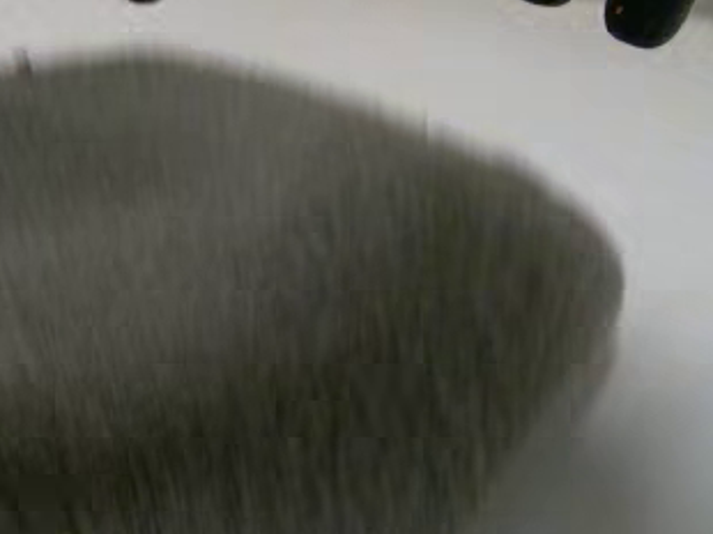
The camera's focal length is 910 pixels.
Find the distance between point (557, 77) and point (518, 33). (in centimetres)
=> It comes to 8.3 centimetres.
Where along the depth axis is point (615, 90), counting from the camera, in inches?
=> It's roughly 21.0 inches from the lens.
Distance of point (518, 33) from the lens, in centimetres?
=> Approximately 61.8 centimetres.
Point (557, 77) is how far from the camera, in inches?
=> 21.6 inches, roughly.
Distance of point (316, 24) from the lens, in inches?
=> Roughly 24.4 inches from the viewpoint.
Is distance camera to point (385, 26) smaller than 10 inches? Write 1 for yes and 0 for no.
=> 0
